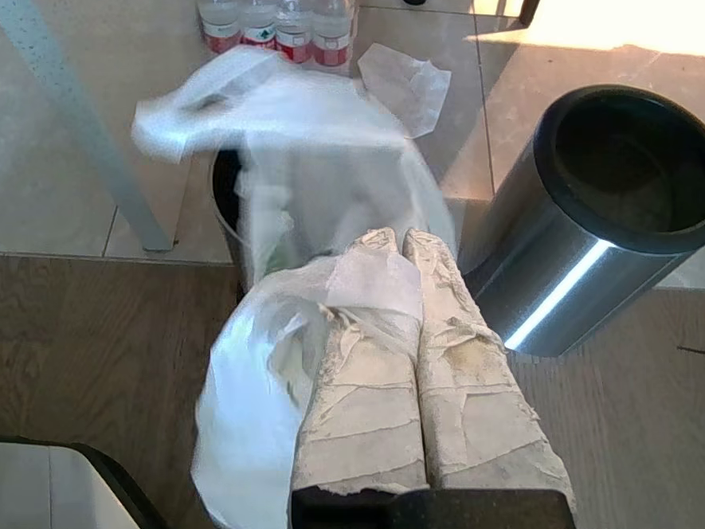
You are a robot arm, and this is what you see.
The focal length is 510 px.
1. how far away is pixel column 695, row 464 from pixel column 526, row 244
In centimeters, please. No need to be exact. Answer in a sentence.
Measured point to point, pixel column 526, row 244 and pixel column 695, row 464 are 42 centimeters apart.
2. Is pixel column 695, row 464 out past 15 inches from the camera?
Yes.
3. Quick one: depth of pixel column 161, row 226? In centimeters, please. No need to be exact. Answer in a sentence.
The distance between the lens and pixel column 161, row 226 is 74 centimeters.
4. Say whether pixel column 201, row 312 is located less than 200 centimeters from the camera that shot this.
Yes.
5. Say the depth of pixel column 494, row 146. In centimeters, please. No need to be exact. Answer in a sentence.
Looking through the camera, pixel column 494, row 146 is about 93 centimeters away.
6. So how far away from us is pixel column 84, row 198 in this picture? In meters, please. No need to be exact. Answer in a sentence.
The distance between the lens and pixel column 84, row 198 is 0.83 meters.
